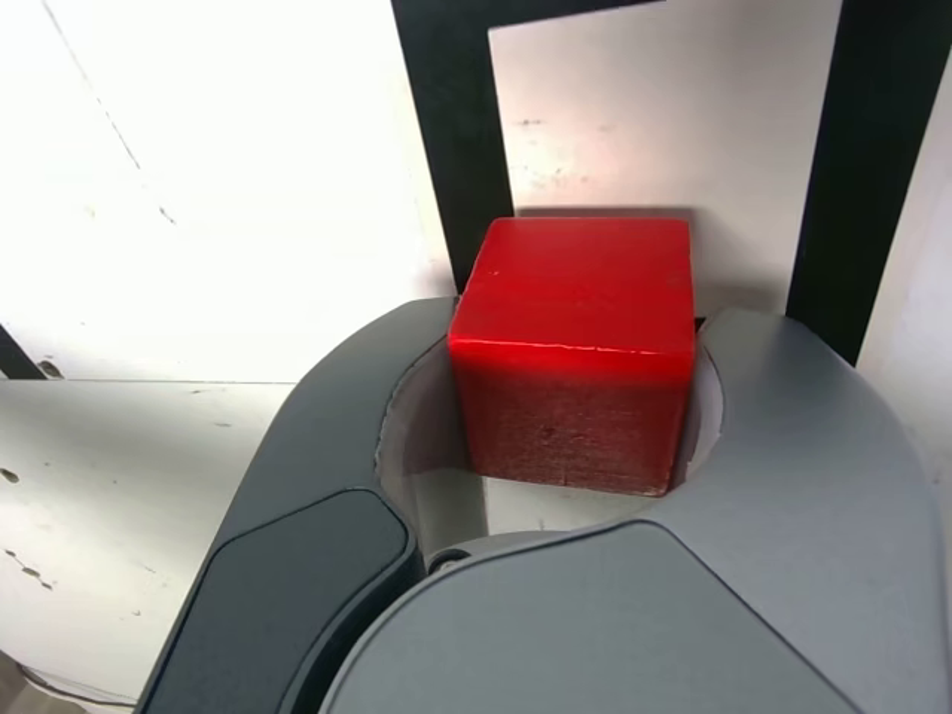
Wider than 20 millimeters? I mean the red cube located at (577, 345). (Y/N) Y
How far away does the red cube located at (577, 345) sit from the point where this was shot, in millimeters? 95 millimeters
